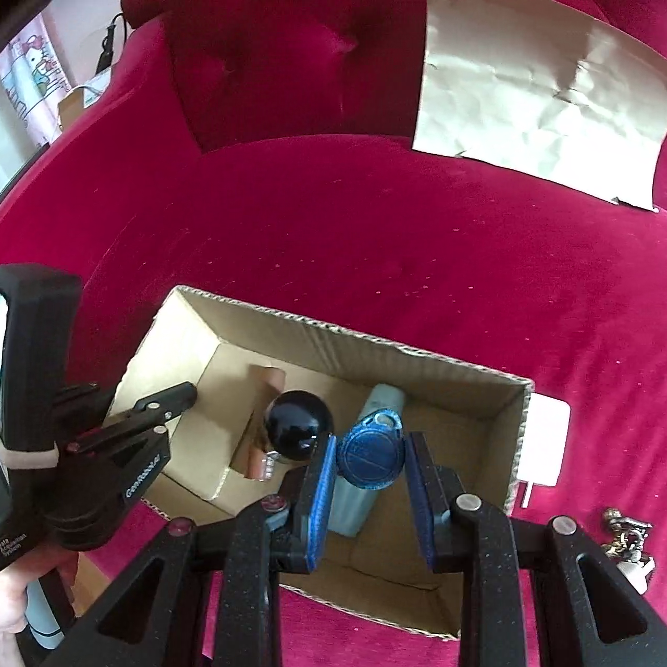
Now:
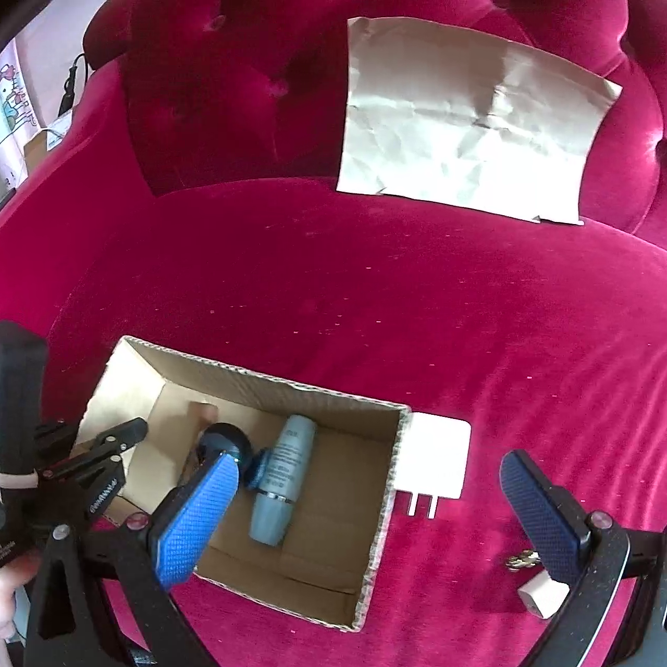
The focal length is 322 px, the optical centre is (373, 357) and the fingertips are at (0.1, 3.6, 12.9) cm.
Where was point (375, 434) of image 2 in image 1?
[476, 411]
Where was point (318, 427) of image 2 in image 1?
[408, 398]
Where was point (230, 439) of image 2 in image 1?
[308, 410]
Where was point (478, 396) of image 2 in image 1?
[572, 377]
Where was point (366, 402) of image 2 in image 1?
[488, 373]
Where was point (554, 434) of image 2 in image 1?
[638, 424]
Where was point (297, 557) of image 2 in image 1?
[375, 549]
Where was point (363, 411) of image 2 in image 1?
[480, 383]
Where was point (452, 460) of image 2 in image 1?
[554, 444]
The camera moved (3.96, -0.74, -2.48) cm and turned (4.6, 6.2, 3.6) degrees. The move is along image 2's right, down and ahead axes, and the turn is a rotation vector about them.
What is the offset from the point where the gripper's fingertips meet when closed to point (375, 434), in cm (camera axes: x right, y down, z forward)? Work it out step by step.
In image 1: (476, 411)
Lens distortion: small
With the camera's turn undone = (476, 411) rotated by (-4.6, -6.2, -3.6) degrees = (444, 431)
Disparity in x = 444 - 375 = 69 px
Pixels from centre = 444 - 373 = 71 px
Depth = (focal length * move right - pixels from centre * move ahead) / disparity = (322 * 3.96 - 71 * (-2.48)) / 69 = (1275.12 - (-176.08)) / 69 = 1451.2 / 69 = 21.0 cm
Right of the camera = (x - centre x) * depth / focal length = (375 - 373) * 21.0 / 322 = 0.1 cm
Down from the camera = (y - centre y) * depth / focal length = (434 - 357) * 21.0 / 322 = 5.0 cm
From the fingertips = (right, down, depth) - fingertips = (0.1, 5.0, 21.0) - (0.1, 3.6, 12.9) = (0.0, 1.4, 8.1) cm
Would the fingertips close on that exact spot? no
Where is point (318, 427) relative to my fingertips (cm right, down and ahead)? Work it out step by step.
In image 1: (408, 398)
Lens distortion: small
With the camera's turn undone = (408, 398) rotated by (-4.6, -6.2, -3.6) degrees = (377, 423)
Disparity in x = 377 - 318 = 59 px
Pixels from centre = 377 - 373 = 4 px
Depth = (focal length * move right - pixels from centre * move ahead) / disparity = (322 * 3.96 - 4 * (-2.48)) / 59 = (1275.12 - (-9.92)) / 59 = 1285.04 / 59 = 21.8 cm
Right of the camera = (x - centre x) * depth / focal length = (318 - 373) * 21.8 / 322 = -3.7 cm
Down from the camera = (y - centre y) * depth / focal length = (427 - 357) * 21.8 / 322 = 4.7 cm
From the fingertips = (right, down, depth) - fingertips = (-3.7, 4.7, 21.8) - (0.1, 3.6, 12.9) = (-3.8, 1.1, 8.9) cm
Would the fingertips close on that exact spot? no
